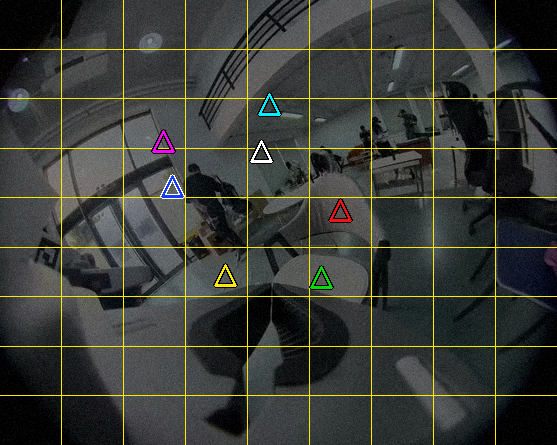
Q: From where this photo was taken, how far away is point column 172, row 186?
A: around 2.86 m
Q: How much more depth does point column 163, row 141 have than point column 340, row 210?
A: around 1.94 m
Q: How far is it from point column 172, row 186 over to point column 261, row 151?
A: around 3.15 m
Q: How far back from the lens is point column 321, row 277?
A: around 0.50 m
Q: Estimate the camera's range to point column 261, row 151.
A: around 4.48 m
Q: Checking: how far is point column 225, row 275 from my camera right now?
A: around 1.78 m
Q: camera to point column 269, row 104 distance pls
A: around 2.68 m
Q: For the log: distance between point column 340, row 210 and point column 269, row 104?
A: around 3.59 m
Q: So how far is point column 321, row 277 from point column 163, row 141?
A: around 4.36 m
